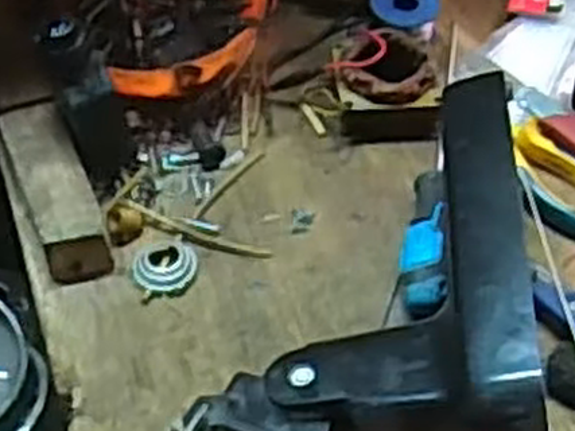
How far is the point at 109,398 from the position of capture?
614 millimetres

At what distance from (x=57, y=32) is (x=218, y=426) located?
0.268m

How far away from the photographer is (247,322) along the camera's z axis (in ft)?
2.131

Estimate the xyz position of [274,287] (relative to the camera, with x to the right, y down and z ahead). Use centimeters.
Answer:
(-0.8, 4.6, 67.1)

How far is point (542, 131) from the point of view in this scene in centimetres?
75.2

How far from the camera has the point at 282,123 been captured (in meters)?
0.758

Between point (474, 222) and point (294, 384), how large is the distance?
123 mm

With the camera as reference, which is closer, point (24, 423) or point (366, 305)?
point (366, 305)

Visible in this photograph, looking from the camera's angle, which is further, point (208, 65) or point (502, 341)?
point (208, 65)

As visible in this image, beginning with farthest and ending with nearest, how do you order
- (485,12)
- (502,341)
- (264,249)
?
(485,12)
(264,249)
(502,341)

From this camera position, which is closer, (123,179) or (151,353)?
(151,353)

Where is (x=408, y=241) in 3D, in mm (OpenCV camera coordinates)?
(77, 17, 663)

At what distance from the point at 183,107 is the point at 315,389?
30.3cm

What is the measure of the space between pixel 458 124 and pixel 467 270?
0.376ft

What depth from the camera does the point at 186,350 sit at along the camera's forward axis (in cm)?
63.7

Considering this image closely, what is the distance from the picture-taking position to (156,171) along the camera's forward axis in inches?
28.51

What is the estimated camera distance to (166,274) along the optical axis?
0.665 meters

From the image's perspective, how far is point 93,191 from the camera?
67.5cm

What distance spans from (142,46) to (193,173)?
93 millimetres

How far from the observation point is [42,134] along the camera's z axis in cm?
70.1

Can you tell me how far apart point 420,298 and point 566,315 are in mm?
88

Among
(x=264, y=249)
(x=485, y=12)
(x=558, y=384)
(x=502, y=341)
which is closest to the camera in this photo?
(x=502, y=341)

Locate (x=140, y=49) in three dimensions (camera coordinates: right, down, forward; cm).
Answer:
(-9.9, -11.3, 72.7)
